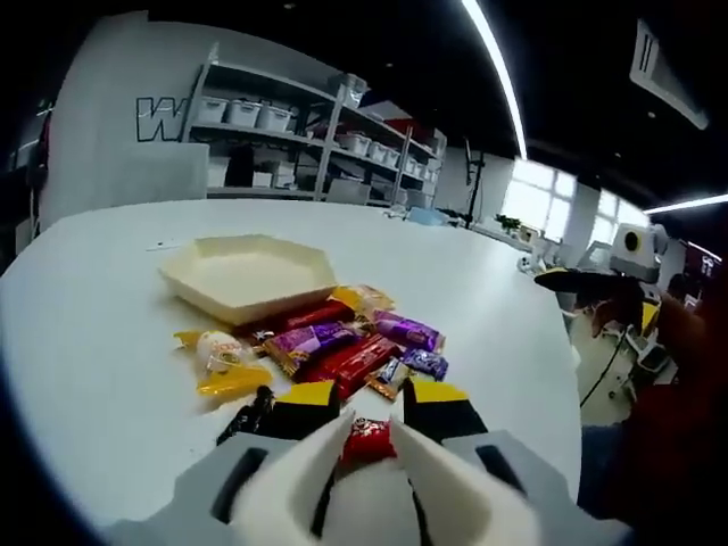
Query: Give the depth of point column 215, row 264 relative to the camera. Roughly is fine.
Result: About 0.28 m
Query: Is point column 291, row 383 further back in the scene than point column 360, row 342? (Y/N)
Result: N
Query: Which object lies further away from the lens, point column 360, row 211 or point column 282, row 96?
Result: Point column 282, row 96
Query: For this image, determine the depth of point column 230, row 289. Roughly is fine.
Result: About 0.23 m
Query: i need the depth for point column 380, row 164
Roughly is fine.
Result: About 2.95 m
